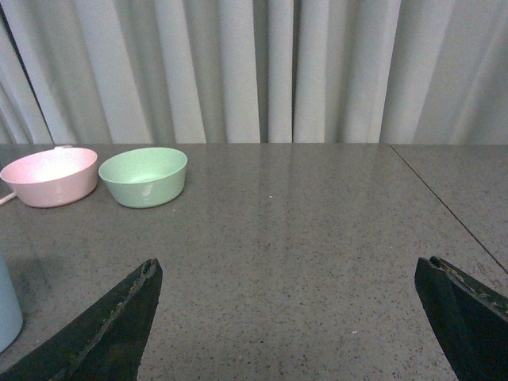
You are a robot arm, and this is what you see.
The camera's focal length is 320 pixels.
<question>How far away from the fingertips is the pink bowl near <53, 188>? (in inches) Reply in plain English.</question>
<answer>Straight-line range from the fingertips to the pink bowl near <53, 188>: 16.0 in.</answer>
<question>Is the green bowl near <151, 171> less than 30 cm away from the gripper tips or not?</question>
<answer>no</answer>
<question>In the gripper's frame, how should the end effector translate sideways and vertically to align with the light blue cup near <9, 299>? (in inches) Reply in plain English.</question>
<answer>The in-plane displacement from the gripper axis to the light blue cup near <9, 299> amounts to 7.8 in to the left and 4.9 in down.</answer>
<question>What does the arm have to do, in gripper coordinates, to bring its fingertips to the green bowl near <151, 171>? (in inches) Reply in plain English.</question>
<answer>Using the gripper's own axes, the move from the fingertips to the green bowl near <151, 171> is 6.7 in to the left, 5.7 in down and 14.5 in forward.</answer>
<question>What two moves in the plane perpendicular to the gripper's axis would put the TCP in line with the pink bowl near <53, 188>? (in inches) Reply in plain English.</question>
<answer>In the gripper's own frame, pointing the fingers straight at the pink bowl near <53, 188> calls for a shift of 10.6 in to the left and 5.0 in down.</answer>
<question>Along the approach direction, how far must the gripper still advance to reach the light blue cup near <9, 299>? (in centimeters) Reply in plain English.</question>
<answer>Depth-wise, along the approach, the light blue cup near <9, 299> lies in front of the fingers by 9.4 cm.</answer>
